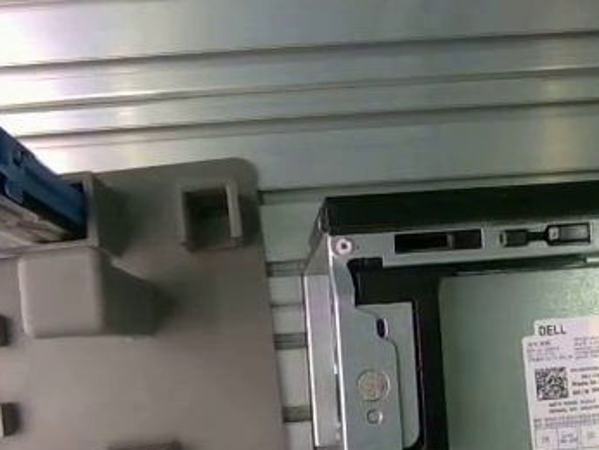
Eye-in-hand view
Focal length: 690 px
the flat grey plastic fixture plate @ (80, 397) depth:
0.353 m
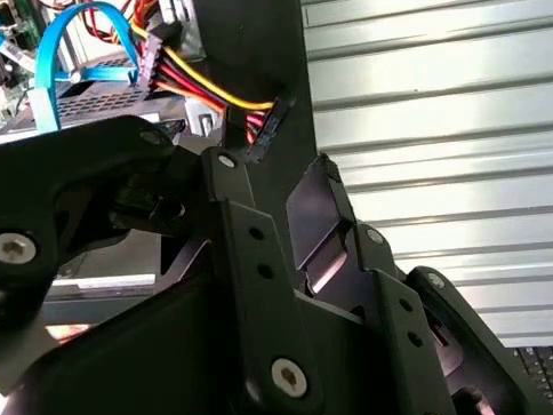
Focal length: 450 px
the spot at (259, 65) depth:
0.159 m
